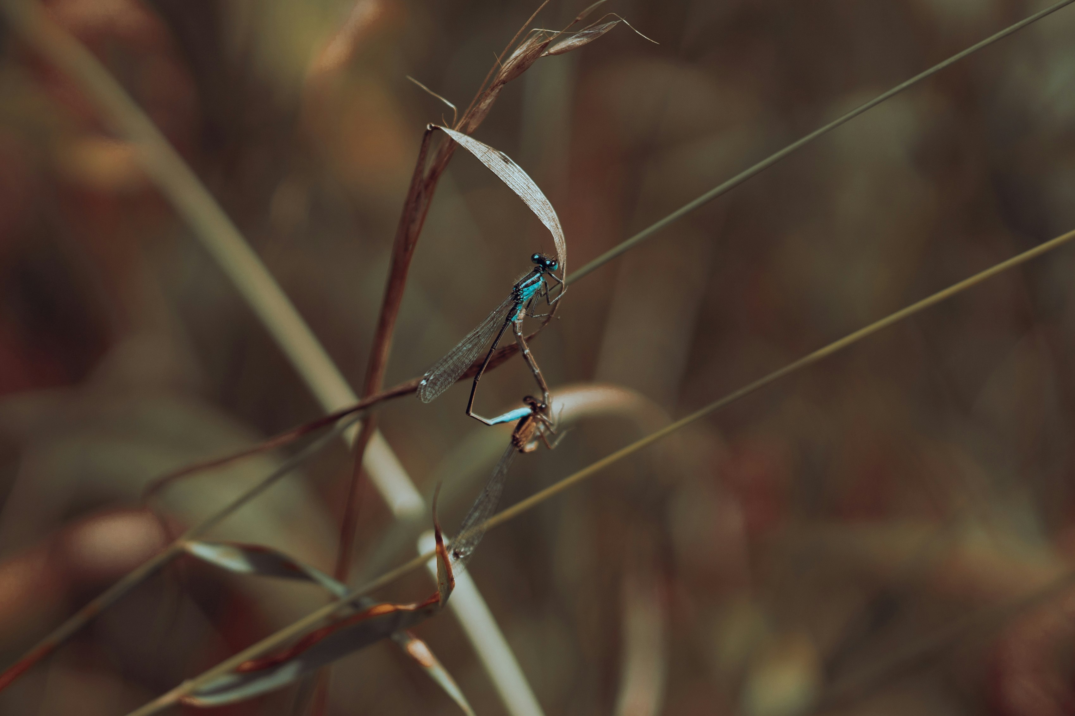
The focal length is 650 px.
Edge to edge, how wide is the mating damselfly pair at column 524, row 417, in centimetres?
Roughly 1.7 cm

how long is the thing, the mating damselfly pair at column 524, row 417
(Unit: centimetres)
Roughly 4.2 cm

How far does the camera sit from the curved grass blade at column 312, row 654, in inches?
Roughly 3.6 in

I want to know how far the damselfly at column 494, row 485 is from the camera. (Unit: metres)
Roughly 0.091 m

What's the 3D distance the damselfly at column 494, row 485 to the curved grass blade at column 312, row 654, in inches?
Roughly 1.4 in

